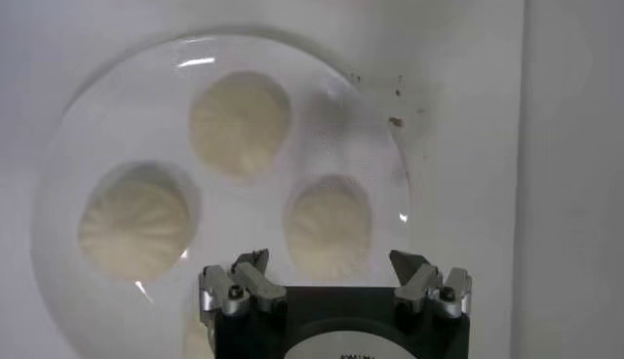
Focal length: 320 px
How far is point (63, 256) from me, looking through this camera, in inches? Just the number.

10.0

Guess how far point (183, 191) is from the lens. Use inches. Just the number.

11.1

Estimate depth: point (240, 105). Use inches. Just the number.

11.3

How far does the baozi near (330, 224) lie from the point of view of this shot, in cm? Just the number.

31.4

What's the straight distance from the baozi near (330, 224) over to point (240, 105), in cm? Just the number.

14.0

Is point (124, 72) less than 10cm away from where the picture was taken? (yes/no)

no

